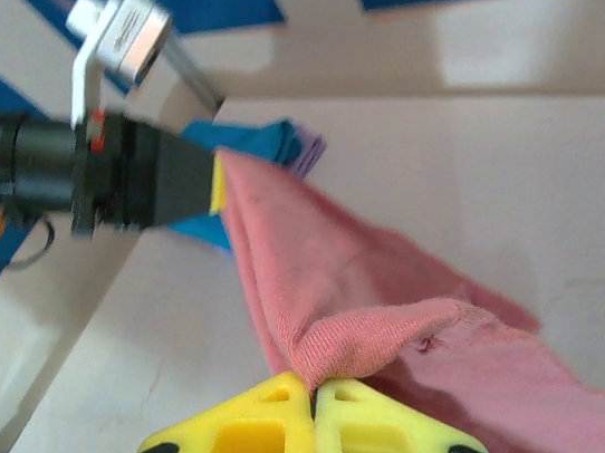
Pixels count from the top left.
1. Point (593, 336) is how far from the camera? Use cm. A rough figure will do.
38
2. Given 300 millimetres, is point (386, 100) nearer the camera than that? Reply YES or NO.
NO
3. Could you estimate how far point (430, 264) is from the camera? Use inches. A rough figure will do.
18
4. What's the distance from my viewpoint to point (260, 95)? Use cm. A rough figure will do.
82
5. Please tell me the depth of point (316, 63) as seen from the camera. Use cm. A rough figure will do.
69
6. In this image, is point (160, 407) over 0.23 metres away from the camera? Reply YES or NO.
YES
